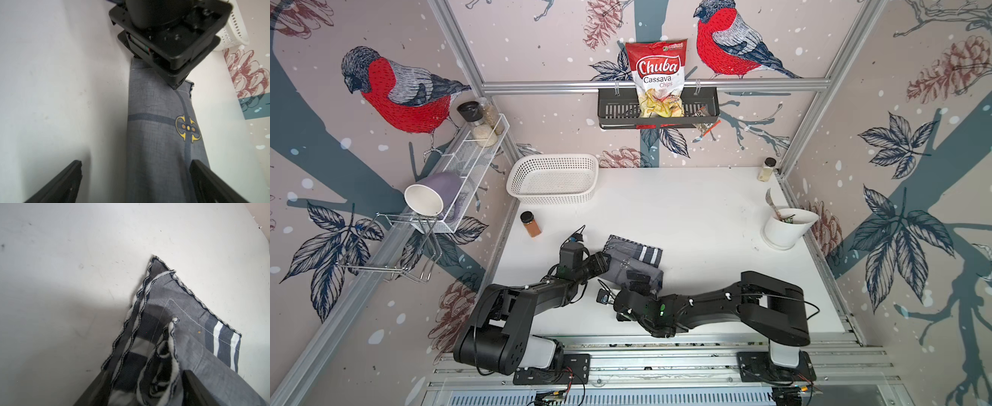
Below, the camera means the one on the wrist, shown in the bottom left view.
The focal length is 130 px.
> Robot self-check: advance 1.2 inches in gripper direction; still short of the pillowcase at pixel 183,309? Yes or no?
yes
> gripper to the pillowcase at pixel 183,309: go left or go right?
right
